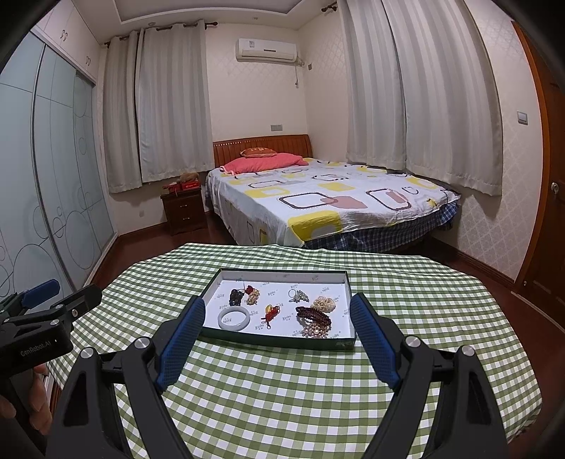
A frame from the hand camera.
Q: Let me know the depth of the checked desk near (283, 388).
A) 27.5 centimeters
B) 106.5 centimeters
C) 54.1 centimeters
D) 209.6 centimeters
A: A
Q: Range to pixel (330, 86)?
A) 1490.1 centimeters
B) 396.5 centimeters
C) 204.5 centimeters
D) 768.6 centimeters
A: C
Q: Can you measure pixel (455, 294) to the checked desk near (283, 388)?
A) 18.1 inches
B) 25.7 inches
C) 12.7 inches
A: A
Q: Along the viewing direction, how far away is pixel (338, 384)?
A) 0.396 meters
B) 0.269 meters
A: B
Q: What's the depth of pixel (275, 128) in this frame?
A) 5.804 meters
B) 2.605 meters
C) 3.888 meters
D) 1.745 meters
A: B
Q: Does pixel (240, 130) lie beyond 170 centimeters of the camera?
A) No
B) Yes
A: B
